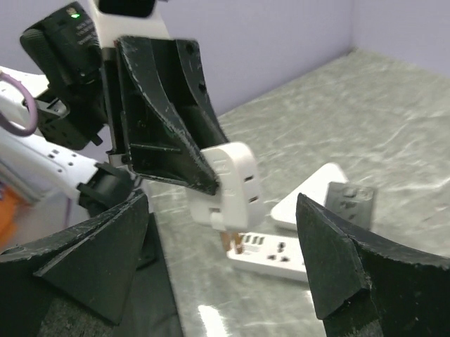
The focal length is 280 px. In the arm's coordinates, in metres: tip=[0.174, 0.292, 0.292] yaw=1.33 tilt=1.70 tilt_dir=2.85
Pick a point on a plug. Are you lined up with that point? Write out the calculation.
Plug: at (235, 210)
Going straight down, the gripper lands at: (235, 229)
Gap right in the picture ≈ 0.003 m
Gap up in the picture ≈ 0.009 m
Picture right, in the arm's axes = (cos(yaw), sin(yaw)) = (cos(1.33), sin(1.33)) = (0.238, 0.971)
Picture up, in the arm's axes = (-sin(yaw), cos(yaw)) = (-0.971, 0.238)
Move = gap right × picture right + gap up × picture up = 0.003 × (0.238, 0.971) + 0.009 × (-0.971, 0.238) = (-0.008, 0.005) m
Goal = tip + move = (0.174, 0.292) + (-0.008, 0.005) = (0.166, 0.297) m
Length of the move = √((-0.008)² + 0.005²) = 0.009 m
Lined up (within 0.02 m)? 0.009 < 0.02, so yes
